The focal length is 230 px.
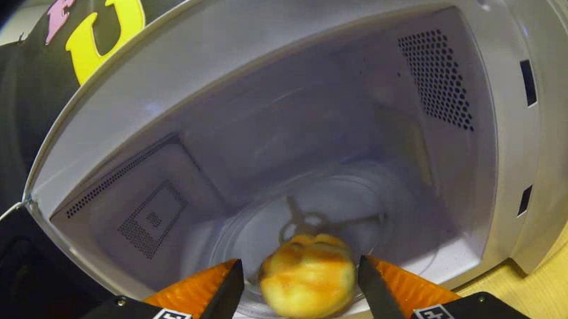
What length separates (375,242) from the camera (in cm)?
18.3

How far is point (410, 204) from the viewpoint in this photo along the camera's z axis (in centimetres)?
19.9

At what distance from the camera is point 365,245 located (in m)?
0.185

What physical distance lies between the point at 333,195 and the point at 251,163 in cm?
14.6

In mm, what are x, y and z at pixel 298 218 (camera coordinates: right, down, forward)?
(17, 80, 272)

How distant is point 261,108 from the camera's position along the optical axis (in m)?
0.321

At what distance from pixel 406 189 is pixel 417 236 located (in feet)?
0.230

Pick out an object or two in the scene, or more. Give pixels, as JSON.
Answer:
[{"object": "white microwave", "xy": [523, 118]}, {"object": "glass turntable", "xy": [366, 205]}, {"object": "round golden bun", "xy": [307, 279]}, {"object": "pale wooden table", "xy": [559, 290]}]

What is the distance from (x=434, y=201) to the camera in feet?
0.600

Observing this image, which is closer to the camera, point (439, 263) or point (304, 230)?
point (439, 263)

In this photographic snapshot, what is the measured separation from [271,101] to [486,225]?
0.963 ft

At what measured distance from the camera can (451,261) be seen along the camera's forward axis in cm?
12.3

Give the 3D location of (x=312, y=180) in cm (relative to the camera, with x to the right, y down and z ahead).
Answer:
(4.1, 3.5, 33.2)

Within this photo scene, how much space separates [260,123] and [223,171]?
0.109m

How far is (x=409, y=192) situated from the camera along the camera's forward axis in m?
0.213

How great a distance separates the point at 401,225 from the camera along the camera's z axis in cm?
18.5

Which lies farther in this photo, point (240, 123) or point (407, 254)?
point (240, 123)
